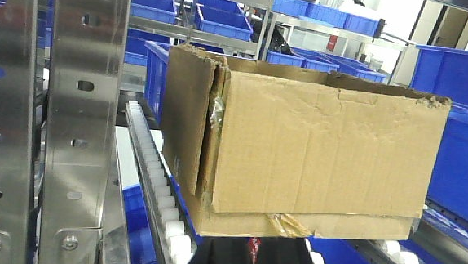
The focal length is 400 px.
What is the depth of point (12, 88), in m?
0.294
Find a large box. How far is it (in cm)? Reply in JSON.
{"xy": [277, 149], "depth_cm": 43.7}
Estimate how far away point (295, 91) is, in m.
0.425
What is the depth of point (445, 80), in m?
1.056
